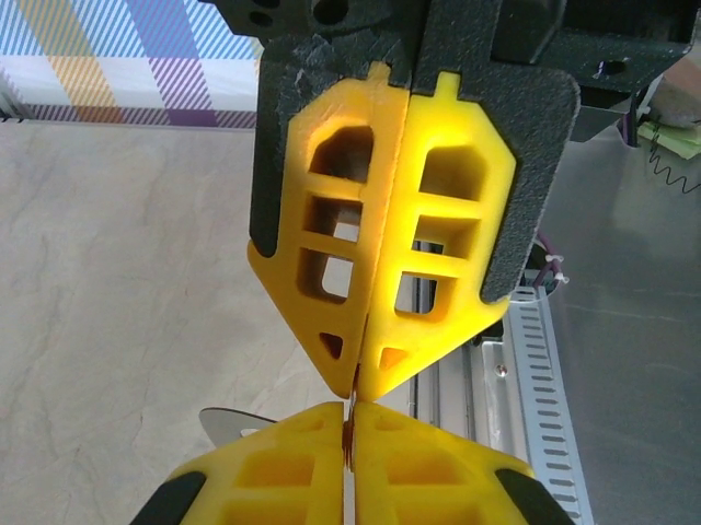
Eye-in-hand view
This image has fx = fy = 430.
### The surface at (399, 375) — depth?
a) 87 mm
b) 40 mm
a

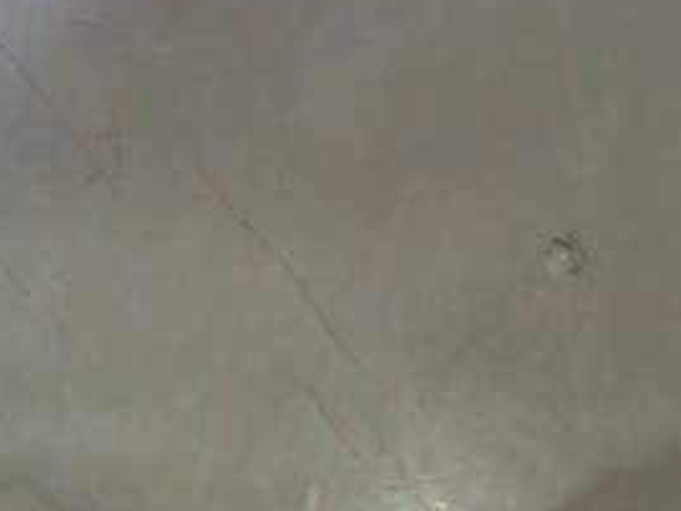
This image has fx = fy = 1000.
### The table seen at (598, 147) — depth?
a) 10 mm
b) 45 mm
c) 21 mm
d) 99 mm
d

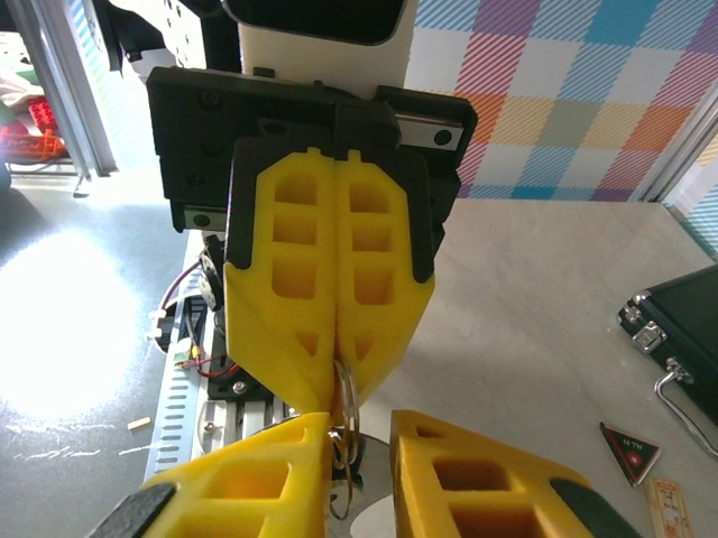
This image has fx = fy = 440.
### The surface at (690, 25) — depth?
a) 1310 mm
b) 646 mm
b

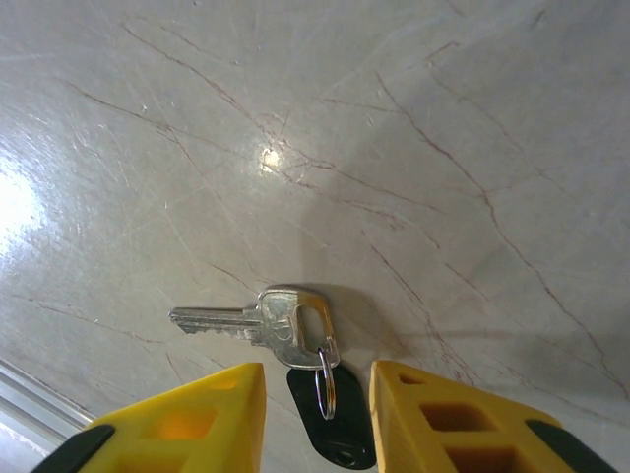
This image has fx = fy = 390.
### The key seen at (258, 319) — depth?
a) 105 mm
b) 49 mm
a

